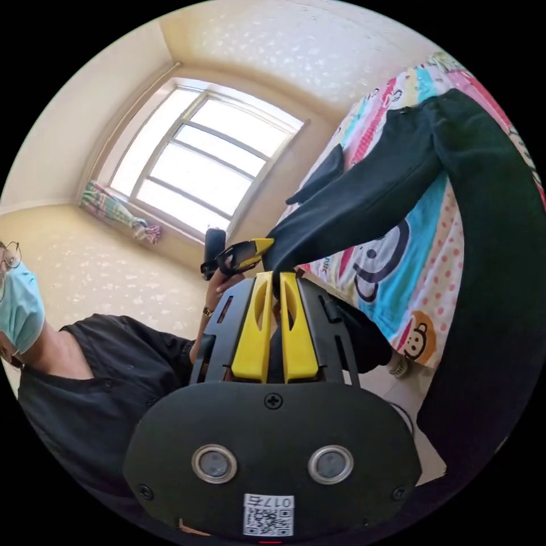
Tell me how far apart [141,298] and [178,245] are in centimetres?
82.2

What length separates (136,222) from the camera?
112.3 centimetres

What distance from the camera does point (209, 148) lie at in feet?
4.34

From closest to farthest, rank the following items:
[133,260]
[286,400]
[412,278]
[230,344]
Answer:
[286,400]
[230,344]
[412,278]
[133,260]

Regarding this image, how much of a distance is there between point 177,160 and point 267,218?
128.6 cm

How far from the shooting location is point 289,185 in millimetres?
1405

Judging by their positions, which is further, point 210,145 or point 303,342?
point 210,145

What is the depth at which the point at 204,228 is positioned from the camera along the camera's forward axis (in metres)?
1.61

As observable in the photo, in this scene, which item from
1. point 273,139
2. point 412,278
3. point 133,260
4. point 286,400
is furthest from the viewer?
point 273,139

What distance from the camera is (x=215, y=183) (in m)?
1.49

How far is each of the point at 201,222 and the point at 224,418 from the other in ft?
6.11

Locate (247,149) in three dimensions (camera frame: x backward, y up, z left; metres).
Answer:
(-1.399, 1.427, 0.296)

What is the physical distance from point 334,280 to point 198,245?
1.51m

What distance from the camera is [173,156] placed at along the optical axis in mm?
1276

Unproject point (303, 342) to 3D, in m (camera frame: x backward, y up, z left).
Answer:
(-0.070, -0.029, -0.014)

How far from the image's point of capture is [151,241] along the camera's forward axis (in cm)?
125.3

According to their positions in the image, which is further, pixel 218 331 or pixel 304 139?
pixel 304 139

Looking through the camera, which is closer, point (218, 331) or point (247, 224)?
point (218, 331)

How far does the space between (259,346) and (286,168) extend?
67.68 inches

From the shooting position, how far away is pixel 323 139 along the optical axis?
125.3 cm

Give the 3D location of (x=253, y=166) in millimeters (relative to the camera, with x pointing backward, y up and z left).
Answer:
(-1491, 1239, 227)

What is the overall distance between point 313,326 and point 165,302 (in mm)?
1122

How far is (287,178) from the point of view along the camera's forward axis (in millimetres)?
1384
